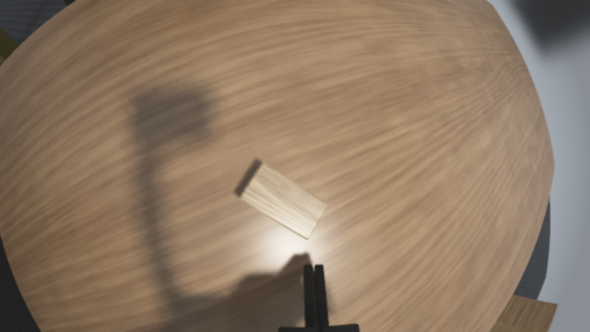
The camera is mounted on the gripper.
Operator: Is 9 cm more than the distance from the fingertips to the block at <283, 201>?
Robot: Yep
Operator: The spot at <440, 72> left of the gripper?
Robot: Nope
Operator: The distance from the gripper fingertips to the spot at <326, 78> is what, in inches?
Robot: About 4.5 in.
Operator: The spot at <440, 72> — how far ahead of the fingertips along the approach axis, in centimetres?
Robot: Still 13.0 cm.
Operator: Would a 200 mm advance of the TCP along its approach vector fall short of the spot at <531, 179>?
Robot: Nope
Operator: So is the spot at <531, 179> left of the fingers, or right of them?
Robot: Going by the photo, right.
